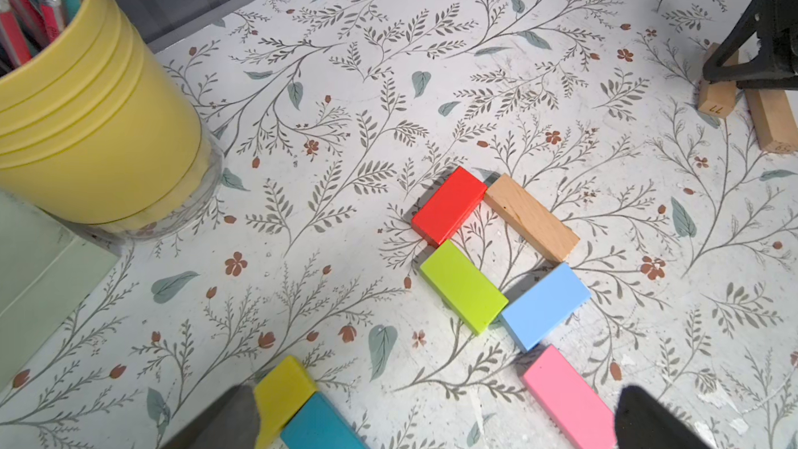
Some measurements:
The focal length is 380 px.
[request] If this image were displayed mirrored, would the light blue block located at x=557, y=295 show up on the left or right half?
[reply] left
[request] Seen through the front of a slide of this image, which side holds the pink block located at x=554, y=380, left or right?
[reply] right
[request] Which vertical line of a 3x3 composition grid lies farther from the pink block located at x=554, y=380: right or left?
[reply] left
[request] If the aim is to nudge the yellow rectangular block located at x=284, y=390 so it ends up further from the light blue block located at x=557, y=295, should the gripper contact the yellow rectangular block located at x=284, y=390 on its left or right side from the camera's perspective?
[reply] right
